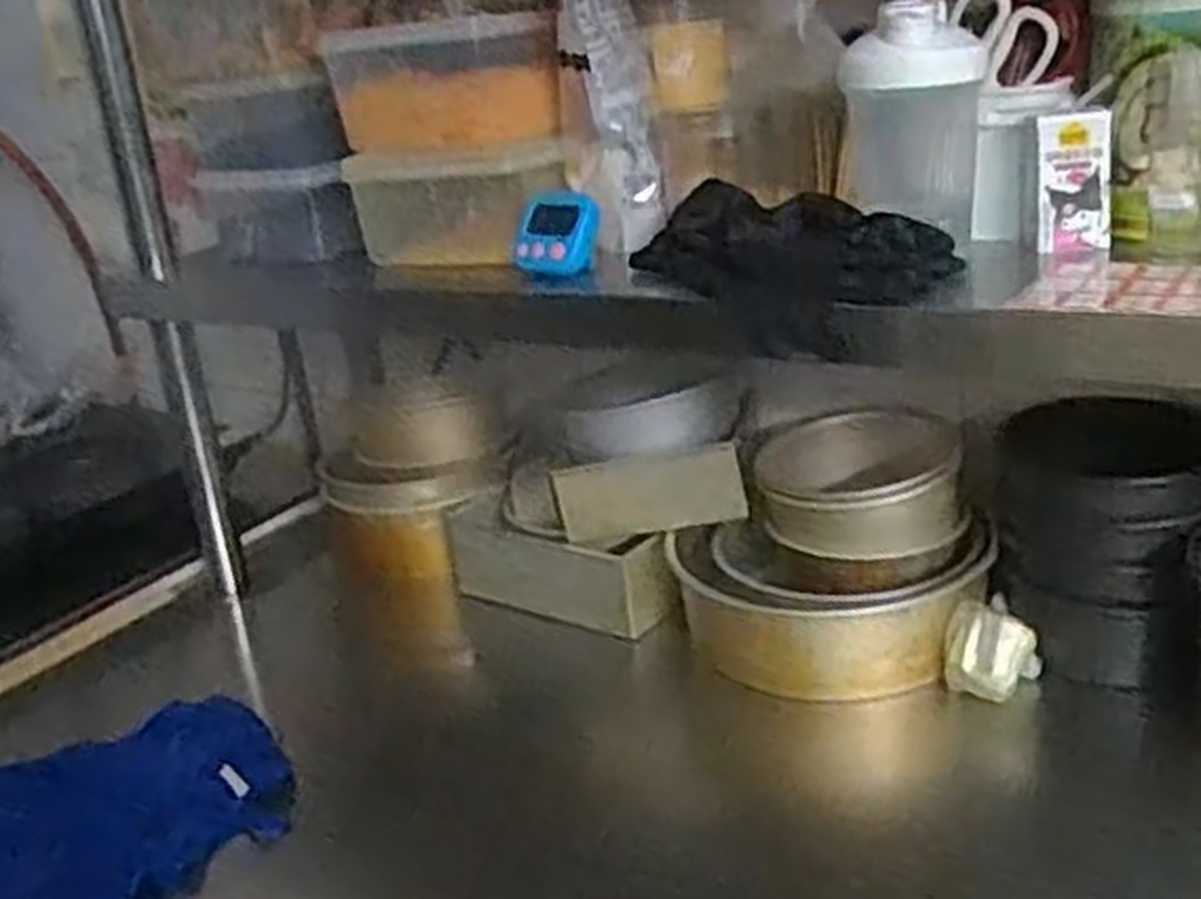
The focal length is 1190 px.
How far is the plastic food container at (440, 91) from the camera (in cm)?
91.8
